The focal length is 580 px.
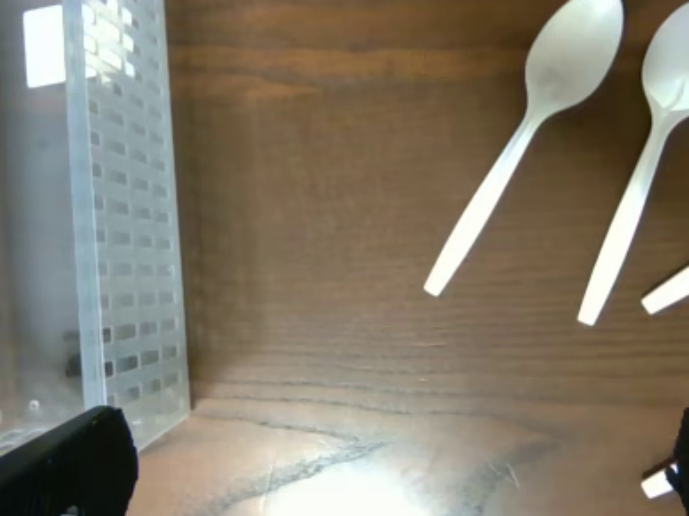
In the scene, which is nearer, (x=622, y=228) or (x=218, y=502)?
(x=622, y=228)

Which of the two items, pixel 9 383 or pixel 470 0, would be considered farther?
pixel 9 383

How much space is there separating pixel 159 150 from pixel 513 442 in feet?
0.750

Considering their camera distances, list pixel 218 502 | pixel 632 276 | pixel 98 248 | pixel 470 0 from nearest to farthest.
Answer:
1. pixel 98 248
2. pixel 632 276
3. pixel 470 0
4. pixel 218 502

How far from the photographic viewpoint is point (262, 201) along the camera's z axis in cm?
30.8

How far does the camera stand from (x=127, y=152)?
0.874ft

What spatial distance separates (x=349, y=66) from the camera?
0.985 feet

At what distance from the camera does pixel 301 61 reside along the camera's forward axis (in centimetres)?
30.6

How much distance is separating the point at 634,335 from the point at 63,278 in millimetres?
297

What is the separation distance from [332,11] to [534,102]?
117mm

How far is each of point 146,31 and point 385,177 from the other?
14.3 cm

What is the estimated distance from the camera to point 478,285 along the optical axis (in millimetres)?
283

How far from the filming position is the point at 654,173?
0.871ft

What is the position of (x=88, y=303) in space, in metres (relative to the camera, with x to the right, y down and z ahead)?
(-0.096, 0.017, 0.227)

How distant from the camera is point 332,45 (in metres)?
0.303

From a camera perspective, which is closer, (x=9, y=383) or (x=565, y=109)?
(x=565, y=109)

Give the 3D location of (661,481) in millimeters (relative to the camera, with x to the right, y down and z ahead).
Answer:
(149, 105, 261)

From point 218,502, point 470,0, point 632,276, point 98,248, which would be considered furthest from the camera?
point 218,502

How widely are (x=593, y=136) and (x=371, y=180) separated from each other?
0.369 ft

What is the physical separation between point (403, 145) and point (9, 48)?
0.230 meters

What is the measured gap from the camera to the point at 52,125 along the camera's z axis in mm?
329

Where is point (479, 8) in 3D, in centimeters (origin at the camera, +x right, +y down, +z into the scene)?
(6.9, -12.8, 28.6)

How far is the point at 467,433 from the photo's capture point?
282mm
